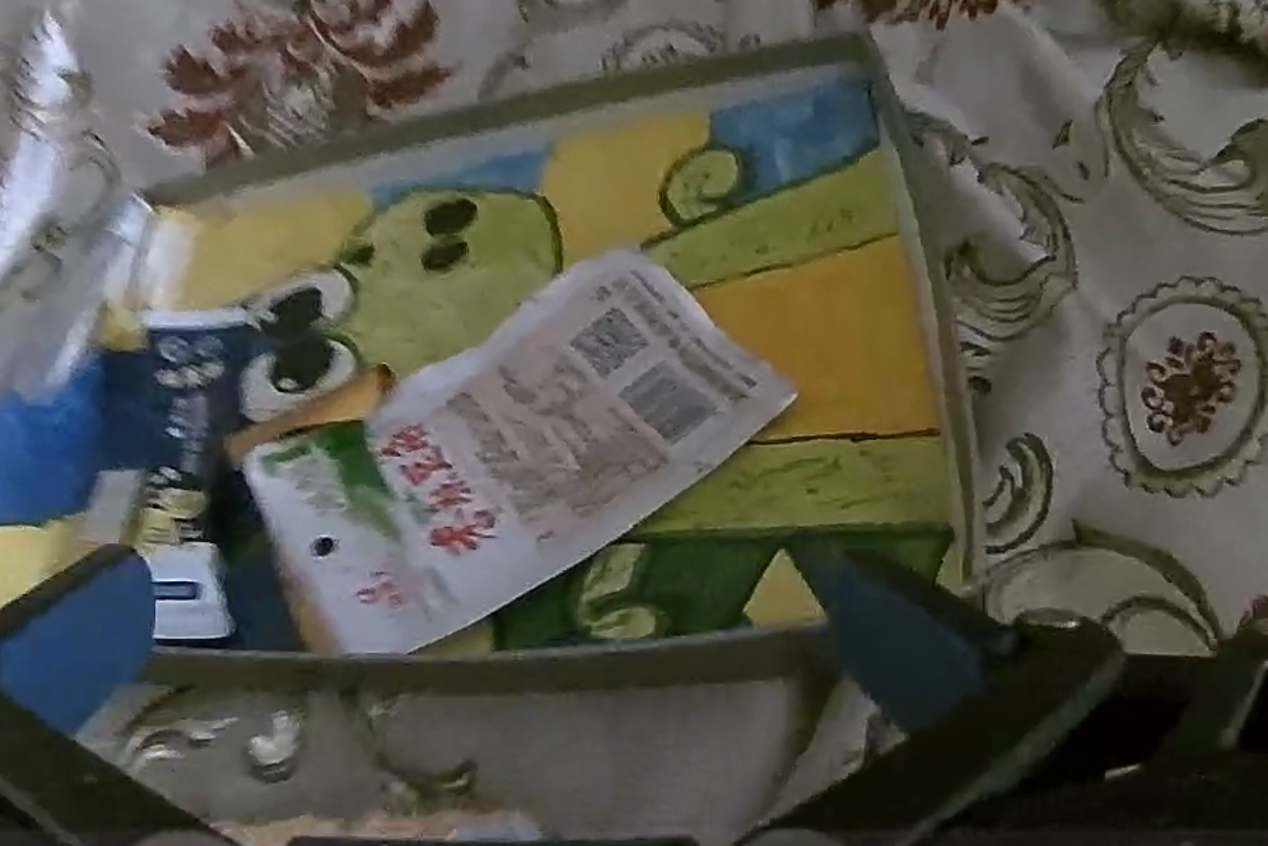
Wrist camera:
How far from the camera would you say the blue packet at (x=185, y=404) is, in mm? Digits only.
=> 409
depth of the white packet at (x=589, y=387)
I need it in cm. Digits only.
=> 34.3
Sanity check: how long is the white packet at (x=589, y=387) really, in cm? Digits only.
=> 16.1
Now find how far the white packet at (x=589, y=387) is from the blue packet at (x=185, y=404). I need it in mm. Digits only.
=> 170
